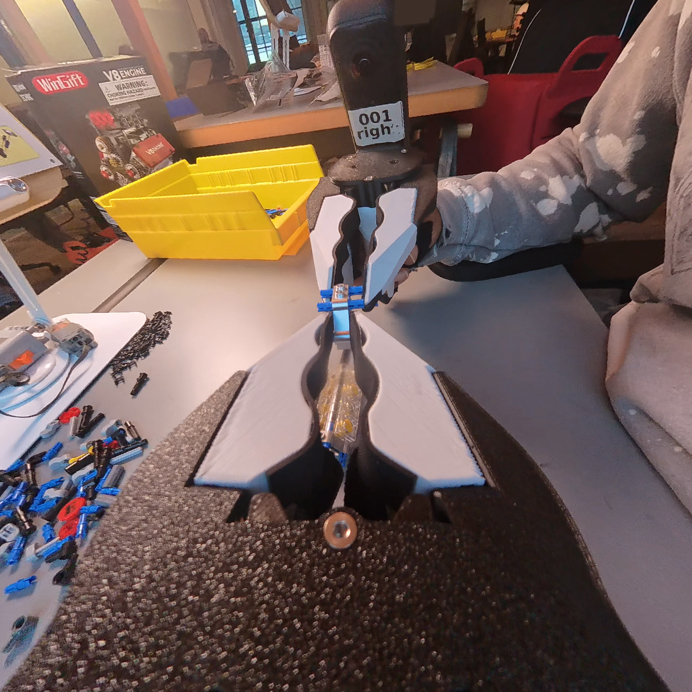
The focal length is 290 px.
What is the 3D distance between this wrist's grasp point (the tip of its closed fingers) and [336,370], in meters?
0.10

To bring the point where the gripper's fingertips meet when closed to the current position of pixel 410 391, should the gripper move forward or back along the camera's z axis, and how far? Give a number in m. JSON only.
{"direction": "back", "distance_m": 0.064}

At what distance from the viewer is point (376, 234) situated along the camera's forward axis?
0.586 ft

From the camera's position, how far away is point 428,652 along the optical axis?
39 mm

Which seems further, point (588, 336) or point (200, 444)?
point (588, 336)

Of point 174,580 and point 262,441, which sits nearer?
point 174,580

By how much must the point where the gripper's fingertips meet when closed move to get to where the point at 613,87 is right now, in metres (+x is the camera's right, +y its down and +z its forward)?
(0.226, -0.205, 0.093)

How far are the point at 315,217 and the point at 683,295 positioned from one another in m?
0.23

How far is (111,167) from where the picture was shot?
1.682 feet

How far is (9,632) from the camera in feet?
0.54

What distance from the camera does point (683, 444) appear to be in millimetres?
160

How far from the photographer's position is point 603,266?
36.8cm

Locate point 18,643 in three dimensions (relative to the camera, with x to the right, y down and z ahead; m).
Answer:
(-0.181, 0.164, 0.160)

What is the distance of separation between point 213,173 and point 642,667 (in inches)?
28.24

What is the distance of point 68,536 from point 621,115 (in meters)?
0.53

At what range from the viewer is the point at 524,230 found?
30.1 centimetres

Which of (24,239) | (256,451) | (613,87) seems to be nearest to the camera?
(256,451)

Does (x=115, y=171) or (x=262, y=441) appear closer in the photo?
(x=262, y=441)

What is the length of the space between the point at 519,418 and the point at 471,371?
5.2cm

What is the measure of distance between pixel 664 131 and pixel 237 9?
6617 millimetres

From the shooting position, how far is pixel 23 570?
0.611ft

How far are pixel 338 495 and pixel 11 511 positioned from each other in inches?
9.34

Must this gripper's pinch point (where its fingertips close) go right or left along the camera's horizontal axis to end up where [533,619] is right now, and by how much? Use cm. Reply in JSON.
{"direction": "right", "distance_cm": 2.7}

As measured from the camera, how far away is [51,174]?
0.30 meters

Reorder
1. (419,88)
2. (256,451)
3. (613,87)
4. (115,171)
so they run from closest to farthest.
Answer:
1. (256,451)
2. (613,87)
3. (115,171)
4. (419,88)

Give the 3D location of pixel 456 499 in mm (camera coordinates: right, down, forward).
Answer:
(23, 32, 61)

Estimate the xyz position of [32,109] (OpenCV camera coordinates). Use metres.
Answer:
(-0.480, -0.363, 0.445)
